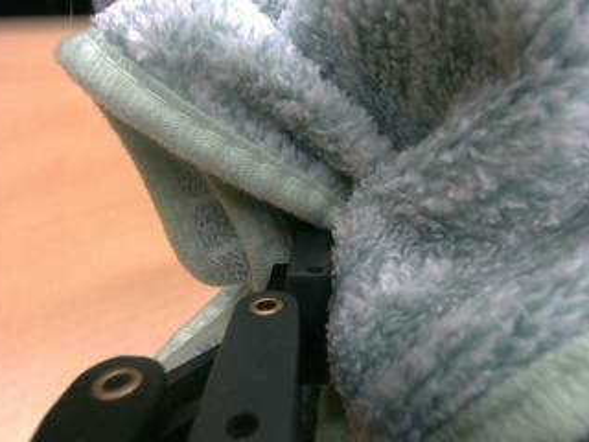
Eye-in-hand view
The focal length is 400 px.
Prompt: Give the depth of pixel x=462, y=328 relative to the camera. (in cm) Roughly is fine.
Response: 6

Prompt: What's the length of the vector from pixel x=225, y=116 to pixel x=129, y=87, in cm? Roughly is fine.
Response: 2

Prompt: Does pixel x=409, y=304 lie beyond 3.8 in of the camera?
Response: No.

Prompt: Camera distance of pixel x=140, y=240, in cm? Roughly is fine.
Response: 21

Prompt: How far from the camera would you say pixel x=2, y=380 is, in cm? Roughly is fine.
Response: 16

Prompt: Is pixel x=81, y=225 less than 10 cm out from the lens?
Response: No.

